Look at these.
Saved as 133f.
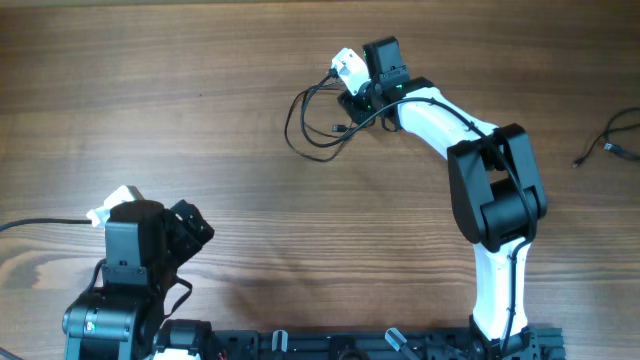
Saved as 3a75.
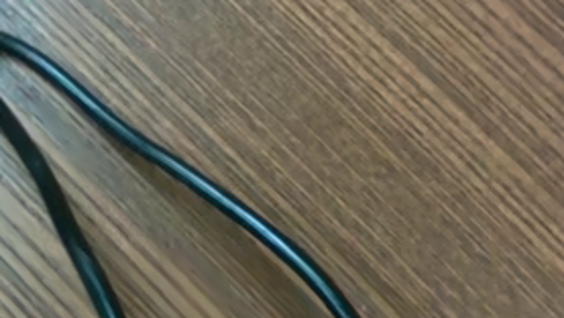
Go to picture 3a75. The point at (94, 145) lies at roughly 5 inches from the camera.
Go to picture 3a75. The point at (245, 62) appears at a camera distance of 6 inches.
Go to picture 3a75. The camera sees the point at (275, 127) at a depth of 5 inches.
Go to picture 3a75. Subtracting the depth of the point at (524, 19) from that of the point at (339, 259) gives -1 inch.
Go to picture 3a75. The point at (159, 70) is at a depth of 5 inches.
